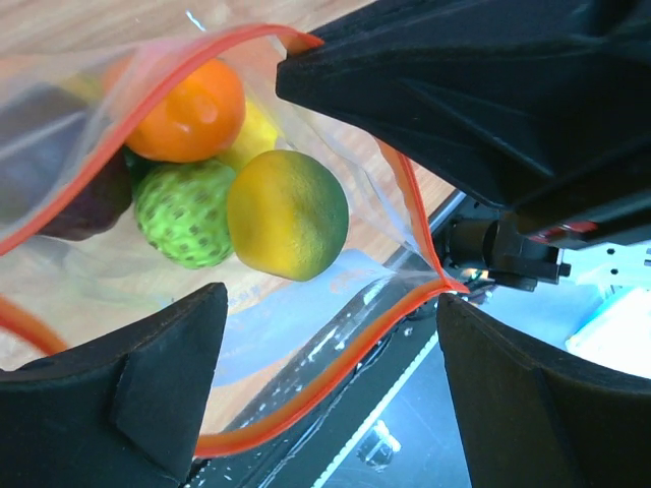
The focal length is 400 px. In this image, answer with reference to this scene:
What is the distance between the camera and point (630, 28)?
0.217 feet

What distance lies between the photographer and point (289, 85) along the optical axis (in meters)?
0.11

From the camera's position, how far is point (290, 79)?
4.27 inches

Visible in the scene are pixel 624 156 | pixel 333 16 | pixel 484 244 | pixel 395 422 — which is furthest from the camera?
pixel 395 422

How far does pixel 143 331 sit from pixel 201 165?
16.8 cm

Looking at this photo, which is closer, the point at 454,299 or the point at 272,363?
the point at 454,299

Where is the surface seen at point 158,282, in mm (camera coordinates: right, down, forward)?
(-145, 29, 330)

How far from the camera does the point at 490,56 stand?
80 millimetres

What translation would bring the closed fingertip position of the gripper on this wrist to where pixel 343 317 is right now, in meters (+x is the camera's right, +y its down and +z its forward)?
(0.013, 0.058, 0.287)

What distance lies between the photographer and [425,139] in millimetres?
117

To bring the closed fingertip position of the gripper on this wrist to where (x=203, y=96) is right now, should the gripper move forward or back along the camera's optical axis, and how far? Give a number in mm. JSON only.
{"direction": "forward", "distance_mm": 68}

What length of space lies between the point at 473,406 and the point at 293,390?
0.33 metres

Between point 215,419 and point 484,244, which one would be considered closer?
point 215,419

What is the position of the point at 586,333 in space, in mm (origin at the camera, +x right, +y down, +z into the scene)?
(454, 154, 701)

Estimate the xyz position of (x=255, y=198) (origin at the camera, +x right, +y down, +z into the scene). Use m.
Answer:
(-0.037, -0.024, 0.192)

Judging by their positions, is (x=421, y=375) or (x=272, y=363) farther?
(x=421, y=375)

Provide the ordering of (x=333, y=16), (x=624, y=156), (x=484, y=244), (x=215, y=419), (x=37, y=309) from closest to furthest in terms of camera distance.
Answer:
(x=624, y=156) → (x=37, y=309) → (x=215, y=419) → (x=333, y=16) → (x=484, y=244)

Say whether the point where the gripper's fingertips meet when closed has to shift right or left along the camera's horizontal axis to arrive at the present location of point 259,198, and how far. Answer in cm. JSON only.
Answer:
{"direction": "left", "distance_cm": 3.4}

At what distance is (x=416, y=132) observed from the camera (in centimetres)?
11.6

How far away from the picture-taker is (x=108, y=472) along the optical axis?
0.08m

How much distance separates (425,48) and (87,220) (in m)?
0.20

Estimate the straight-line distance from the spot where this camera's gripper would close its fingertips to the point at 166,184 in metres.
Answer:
0.14

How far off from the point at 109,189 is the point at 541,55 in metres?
0.21

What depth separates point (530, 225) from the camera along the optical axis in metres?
0.12

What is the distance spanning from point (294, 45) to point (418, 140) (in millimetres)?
44

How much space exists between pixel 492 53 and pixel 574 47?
0.01 metres

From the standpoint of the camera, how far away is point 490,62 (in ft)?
0.27
